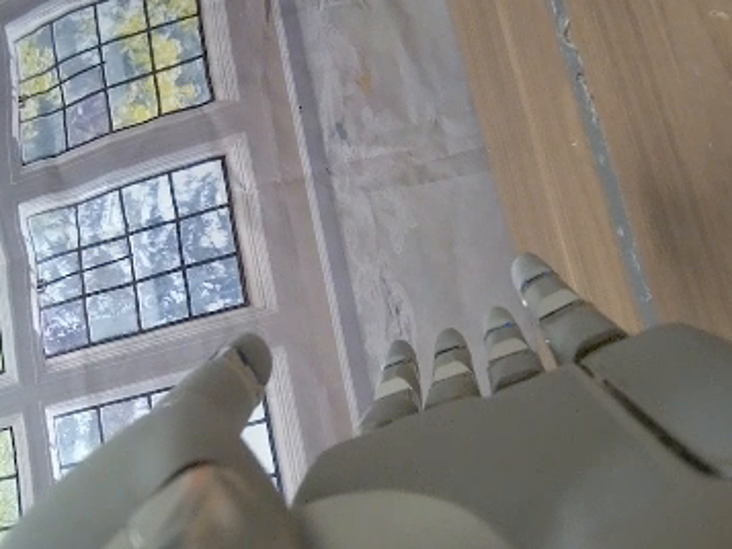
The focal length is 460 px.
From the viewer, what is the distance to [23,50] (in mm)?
629

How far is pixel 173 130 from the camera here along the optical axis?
0.57m

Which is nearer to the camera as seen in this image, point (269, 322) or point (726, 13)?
point (726, 13)

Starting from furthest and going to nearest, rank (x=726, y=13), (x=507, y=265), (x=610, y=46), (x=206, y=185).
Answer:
(x=206, y=185) → (x=507, y=265) → (x=610, y=46) → (x=726, y=13)

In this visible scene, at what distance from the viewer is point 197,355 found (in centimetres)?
52.4

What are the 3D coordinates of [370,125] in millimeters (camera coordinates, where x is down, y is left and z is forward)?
(-159, -5, 540)

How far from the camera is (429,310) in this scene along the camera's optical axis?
1.653 feet

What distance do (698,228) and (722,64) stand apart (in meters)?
0.06

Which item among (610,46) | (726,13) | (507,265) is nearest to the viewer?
(726,13)

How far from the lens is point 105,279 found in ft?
1.83

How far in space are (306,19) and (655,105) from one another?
0.47m

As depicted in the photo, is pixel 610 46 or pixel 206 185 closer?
pixel 610 46

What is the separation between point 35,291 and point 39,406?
13.0cm

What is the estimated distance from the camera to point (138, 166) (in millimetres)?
569

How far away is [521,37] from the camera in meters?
0.33

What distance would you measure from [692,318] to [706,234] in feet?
0.14

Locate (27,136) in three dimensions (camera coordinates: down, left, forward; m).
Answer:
(-0.164, 0.439, 0.610)

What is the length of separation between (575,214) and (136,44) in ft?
1.86

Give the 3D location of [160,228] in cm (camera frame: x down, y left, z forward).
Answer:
(-5.0, 24.4, 55.2)

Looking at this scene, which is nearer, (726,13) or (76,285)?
(726,13)

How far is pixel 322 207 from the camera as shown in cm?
52.9

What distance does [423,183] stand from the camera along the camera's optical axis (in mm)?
525

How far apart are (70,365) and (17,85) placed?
355 millimetres
